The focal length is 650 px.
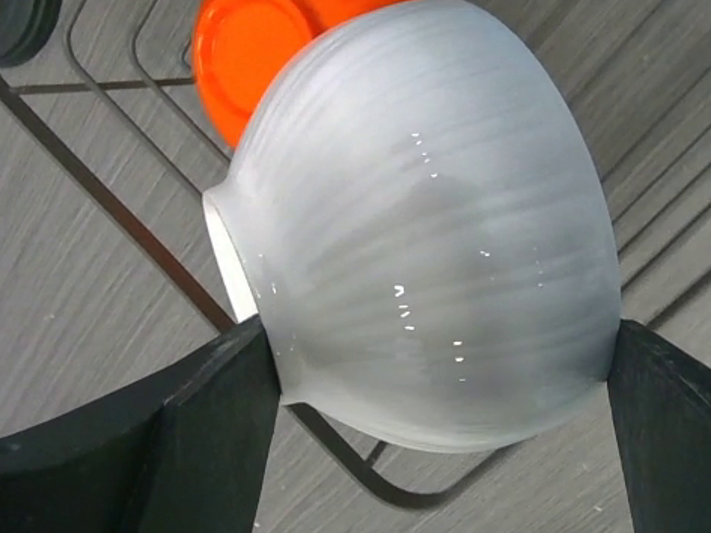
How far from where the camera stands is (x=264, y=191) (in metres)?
0.132

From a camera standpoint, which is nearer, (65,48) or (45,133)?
(45,133)

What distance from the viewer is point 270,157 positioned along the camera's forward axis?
13.3cm

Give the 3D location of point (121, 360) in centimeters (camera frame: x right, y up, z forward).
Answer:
(-14.4, -5.8, 43.5)

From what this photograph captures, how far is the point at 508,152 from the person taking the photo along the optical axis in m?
0.118

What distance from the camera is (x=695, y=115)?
0.251m

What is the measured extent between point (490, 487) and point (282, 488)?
0.129 m

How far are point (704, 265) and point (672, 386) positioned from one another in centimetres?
19.9

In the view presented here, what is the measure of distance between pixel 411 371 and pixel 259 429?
3.2cm

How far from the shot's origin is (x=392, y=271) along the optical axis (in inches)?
4.75

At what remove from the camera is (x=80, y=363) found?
45.1cm

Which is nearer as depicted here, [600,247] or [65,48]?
[600,247]

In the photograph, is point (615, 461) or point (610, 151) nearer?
point (610, 151)

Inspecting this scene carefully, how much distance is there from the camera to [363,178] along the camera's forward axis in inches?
4.81

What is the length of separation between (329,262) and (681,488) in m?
0.071

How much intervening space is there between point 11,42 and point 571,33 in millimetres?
313

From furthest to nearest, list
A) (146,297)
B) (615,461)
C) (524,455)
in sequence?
(146,297) → (524,455) → (615,461)

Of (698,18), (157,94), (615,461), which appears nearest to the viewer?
(698,18)

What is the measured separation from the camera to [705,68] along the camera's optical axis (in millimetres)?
245

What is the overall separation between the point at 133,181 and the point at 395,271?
1.014 ft

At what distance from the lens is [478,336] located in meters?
0.120

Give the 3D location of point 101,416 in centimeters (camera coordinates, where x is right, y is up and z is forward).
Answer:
(-3.2, -1.9, 9.1)

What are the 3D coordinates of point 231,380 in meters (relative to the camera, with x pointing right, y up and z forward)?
(-0.020, -0.019, 0.115)
